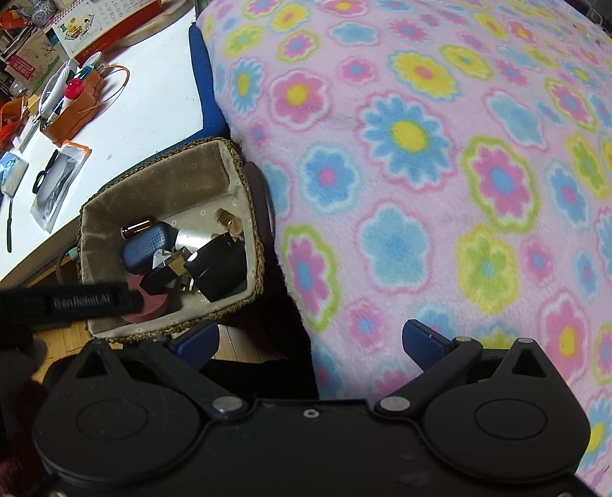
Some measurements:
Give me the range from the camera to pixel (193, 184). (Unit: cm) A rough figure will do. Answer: 32
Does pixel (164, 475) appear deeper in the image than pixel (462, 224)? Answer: no
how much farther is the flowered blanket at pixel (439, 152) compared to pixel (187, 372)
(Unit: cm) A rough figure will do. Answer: 11
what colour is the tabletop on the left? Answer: White
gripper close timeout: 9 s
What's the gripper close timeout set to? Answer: The gripper close timeout is 9 s.
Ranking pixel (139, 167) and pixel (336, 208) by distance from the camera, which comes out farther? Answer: pixel (139, 167)
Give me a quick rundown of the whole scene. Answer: A fuzzy pink blanket with a colourful flower print covers most of the right side. To its left is a lined basket holding a jumble of small items, next to a white table with scissors and other odds and ends. Black gripper parts show along the bottom edge.
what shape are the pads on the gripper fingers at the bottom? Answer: Round, like flat discs
